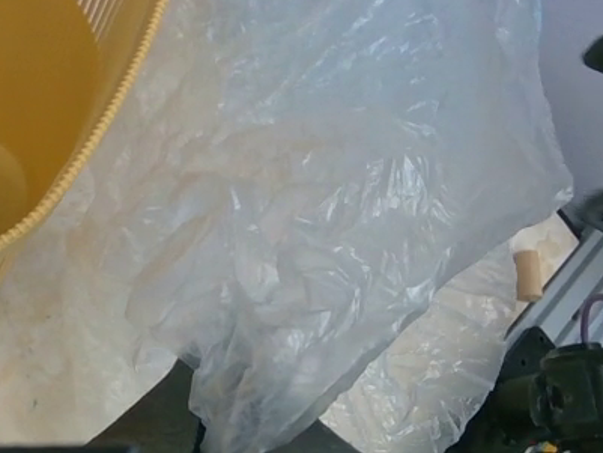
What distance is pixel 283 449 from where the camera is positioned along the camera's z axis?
0.262ft

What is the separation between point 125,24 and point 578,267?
63.6 centimetres

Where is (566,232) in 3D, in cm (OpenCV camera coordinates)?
(30.3, 0.8, 79.5)

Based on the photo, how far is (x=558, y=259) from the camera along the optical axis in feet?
2.53

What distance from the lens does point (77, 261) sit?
1.638ft

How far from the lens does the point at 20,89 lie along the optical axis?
43.2 centimetres

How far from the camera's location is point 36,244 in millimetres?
487

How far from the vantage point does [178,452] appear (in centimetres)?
7.5

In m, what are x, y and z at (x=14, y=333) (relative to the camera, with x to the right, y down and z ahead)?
(-0.213, 0.079, 0.456)

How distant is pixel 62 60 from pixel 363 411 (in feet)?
1.25

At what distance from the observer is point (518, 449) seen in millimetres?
616

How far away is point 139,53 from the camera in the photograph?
23.1 centimetres

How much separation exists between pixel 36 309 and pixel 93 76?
214 mm

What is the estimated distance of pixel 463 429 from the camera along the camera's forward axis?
2.015 ft

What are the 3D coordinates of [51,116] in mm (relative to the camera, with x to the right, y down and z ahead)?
(-169, -74, 424)

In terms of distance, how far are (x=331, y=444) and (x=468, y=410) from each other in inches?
22.74

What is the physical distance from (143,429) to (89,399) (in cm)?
42.1

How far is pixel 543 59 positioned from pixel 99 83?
61.3 cm
